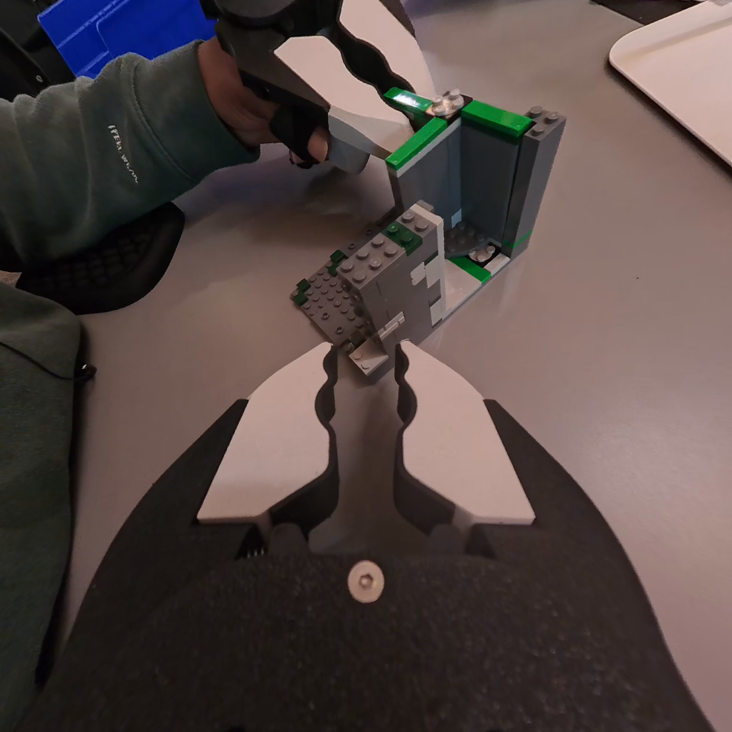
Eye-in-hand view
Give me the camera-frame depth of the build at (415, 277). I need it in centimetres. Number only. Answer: 13.7
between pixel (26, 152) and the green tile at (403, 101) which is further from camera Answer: pixel (26, 152)
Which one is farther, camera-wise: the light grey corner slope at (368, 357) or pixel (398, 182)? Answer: light grey corner slope at (368, 357)
